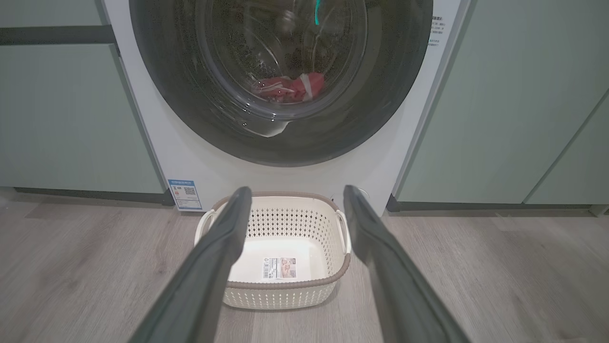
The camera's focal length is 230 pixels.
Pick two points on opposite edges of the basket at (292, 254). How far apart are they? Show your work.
Physical span ≈ 27.5 cm
Edge pixels: (278, 309), (308, 193)
Apparent span = sqrt((308 - 278)^2 + (309 - 193)^2) = 120 px
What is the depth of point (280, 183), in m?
0.64
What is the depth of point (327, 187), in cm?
65.3
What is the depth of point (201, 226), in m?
0.49
